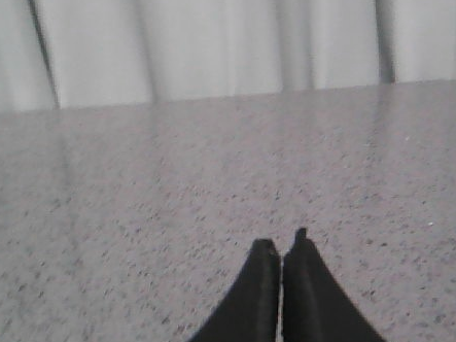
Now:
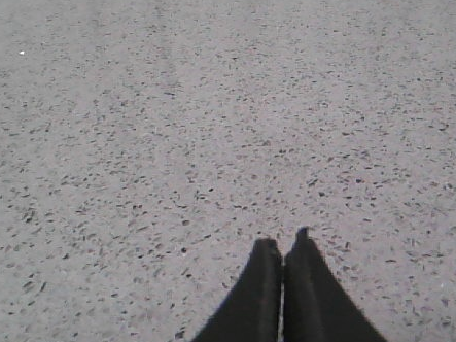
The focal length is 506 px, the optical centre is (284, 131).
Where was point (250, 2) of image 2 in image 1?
[154, 171]
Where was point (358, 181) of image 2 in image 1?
out of view
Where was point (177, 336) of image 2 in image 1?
out of view
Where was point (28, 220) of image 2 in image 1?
out of view
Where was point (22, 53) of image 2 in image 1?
out of view
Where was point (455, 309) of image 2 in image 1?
out of view
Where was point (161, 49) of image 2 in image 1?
[62, 228]
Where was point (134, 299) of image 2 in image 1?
out of view
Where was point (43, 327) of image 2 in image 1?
out of view
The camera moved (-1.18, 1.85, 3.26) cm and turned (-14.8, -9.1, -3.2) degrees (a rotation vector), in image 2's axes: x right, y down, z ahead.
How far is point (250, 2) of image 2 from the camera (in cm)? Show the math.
Same point in image 1: (154, 171)
Lens distortion: small
Corrected for the turn = (154, 171) rotated by (14.8, 9.1, 3.2) degrees = (238, 35)
Disparity in y = 35 - 2 = 33 px
Pixels from centre = 35 - 131 = -96 px
Depth = (focal length · move down - pixels from centre · move ahead) / disparity = (506 · 1.85 - (-96) · 3.26) / 33 = (936.1 - (-312.96)) / 33 = 1249.06 / 33 = 37.9 cm
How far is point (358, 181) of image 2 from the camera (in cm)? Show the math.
Same point in image 1: out of view, so can't triangulate
Depth ≈ 20.7 cm
